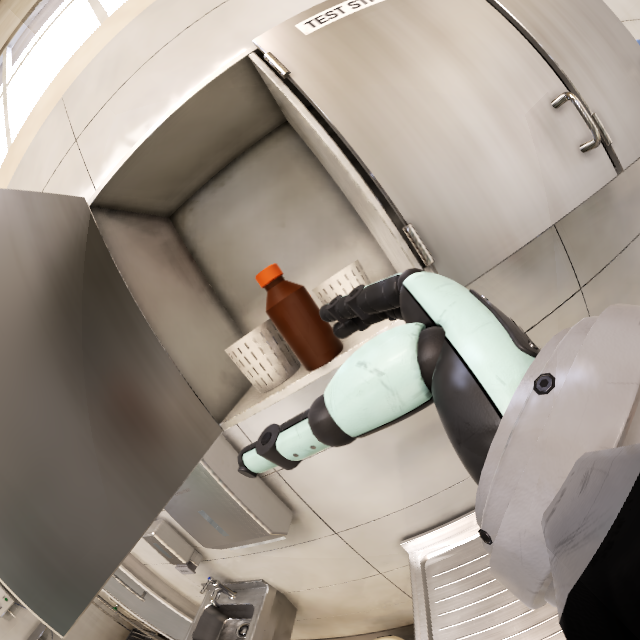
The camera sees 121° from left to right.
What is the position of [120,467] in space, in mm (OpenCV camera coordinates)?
(-192, 142, 224)

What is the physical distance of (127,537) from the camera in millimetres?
181

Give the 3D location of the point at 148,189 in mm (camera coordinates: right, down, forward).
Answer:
(-317, -241, 463)

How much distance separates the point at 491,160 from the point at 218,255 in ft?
1.766

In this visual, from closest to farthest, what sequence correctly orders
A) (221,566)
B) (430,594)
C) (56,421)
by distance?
(56,421)
(430,594)
(221,566)

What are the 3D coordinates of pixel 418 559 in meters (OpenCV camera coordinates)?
(0.294, 0.714, 0.673)

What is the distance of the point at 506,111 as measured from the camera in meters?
0.262

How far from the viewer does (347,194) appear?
1.657 ft

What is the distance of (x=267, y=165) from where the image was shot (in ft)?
1.852

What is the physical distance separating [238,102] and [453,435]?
53.6cm

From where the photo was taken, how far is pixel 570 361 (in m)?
0.037

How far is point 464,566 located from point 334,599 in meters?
0.641

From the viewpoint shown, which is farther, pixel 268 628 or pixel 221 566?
pixel 221 566

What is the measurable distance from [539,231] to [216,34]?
87.2 cm

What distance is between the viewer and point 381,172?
303 mm

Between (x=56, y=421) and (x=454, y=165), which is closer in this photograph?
(x=56, y=421)

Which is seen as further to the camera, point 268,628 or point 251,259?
point 268,628

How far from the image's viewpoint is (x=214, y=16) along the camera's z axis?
49.8 cm

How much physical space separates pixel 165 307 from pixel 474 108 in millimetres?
530

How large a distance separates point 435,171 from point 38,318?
45.5 cm

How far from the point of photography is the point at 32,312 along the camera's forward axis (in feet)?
0.690

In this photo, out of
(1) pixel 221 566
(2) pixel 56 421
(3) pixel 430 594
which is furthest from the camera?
(1) pixel 221 566

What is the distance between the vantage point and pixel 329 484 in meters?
0.718
